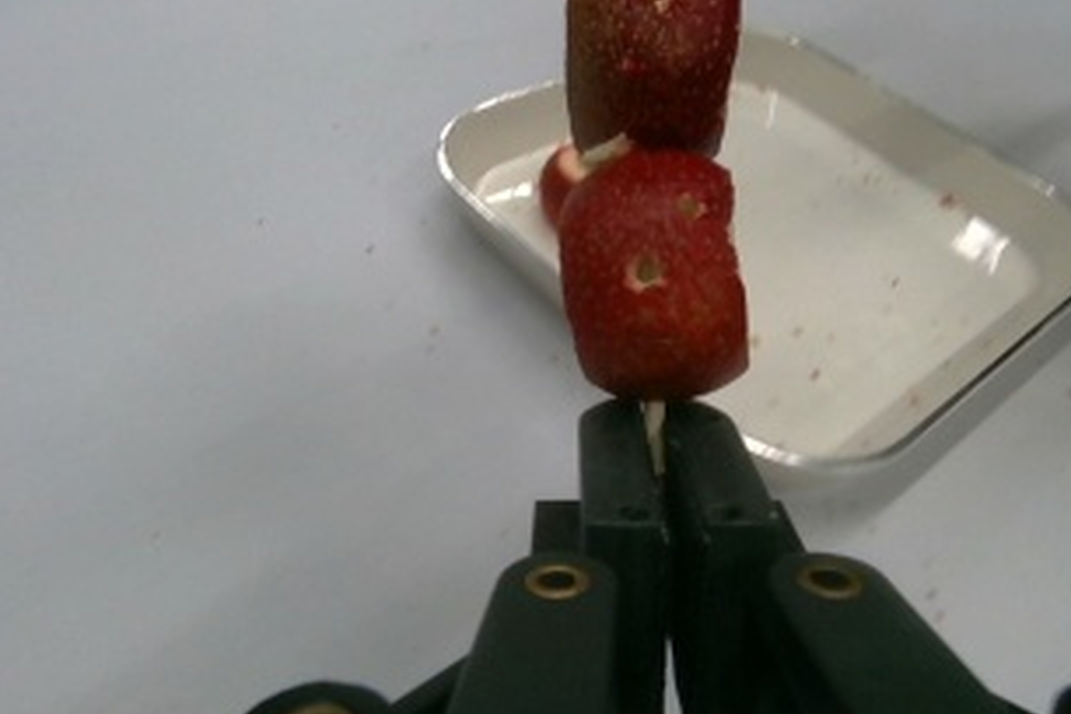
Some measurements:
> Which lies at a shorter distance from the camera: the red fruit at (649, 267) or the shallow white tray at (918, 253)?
the red fruit
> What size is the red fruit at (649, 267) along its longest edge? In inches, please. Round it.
approx. 1 in
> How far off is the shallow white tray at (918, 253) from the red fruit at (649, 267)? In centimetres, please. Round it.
approx. 18 cm
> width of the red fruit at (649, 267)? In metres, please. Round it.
approx. 0.02 m
